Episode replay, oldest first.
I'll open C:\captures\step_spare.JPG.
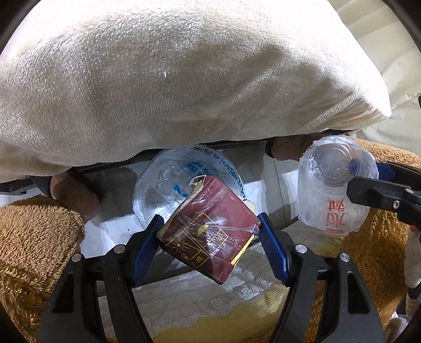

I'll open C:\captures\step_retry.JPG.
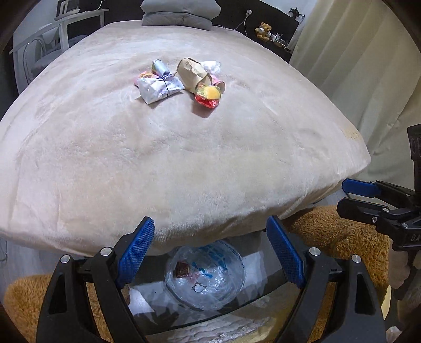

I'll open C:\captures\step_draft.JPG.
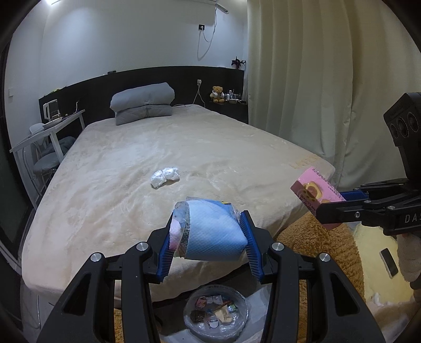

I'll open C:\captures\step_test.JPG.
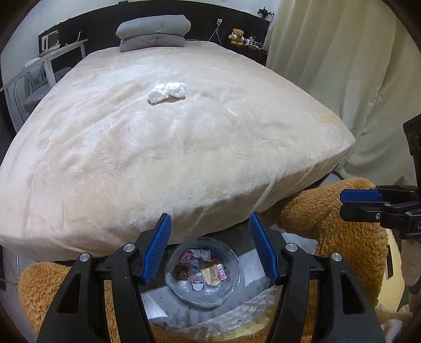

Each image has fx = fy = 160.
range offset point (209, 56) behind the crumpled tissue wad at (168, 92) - 47.7cm
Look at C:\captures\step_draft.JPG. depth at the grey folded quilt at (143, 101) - 141.9cm
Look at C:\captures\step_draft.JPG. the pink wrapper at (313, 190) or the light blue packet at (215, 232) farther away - The pink wrapper
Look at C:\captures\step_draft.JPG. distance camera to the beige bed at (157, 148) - 82.2cm
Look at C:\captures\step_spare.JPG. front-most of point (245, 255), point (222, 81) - Point (222, 81)
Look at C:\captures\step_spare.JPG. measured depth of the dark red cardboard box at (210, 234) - 9.1cm
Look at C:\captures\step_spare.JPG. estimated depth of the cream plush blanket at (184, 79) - 7.5cm
